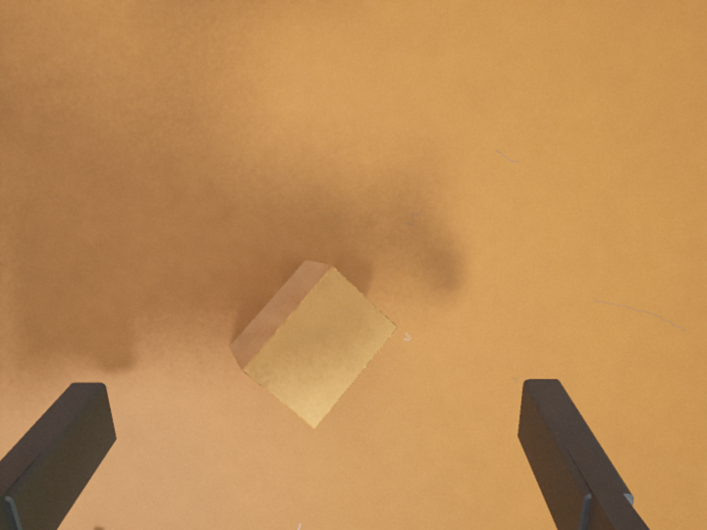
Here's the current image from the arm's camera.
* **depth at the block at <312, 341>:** 160 mm
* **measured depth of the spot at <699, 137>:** 250 mm
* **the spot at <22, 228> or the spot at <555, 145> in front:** the spot at <22, 228>
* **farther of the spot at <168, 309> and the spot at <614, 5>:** the spot at <614, 5>
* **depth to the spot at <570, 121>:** 226 mm
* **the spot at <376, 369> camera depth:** 204 mm
